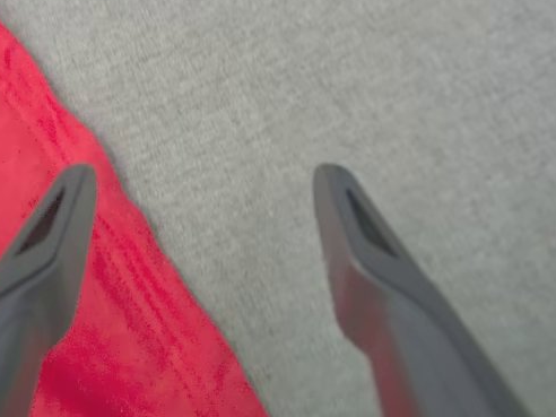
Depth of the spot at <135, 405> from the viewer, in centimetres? Approximately 14.9 centimetres.
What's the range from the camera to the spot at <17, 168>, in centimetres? Roughly 17.8 centimetres.
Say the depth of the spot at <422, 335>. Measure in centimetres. The camera is 7.7 centimetres from the spot at <422, 335>.
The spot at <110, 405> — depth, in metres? Approximately 0.149 metres.
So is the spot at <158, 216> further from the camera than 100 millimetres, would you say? Yes.
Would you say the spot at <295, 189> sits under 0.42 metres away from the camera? Yes.
